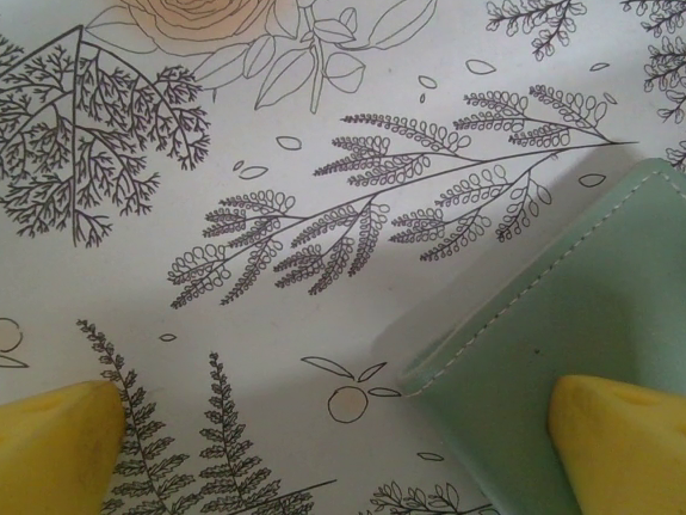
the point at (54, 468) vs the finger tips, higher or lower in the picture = lower
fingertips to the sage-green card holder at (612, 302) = 6 cm
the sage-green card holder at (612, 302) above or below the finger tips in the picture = above
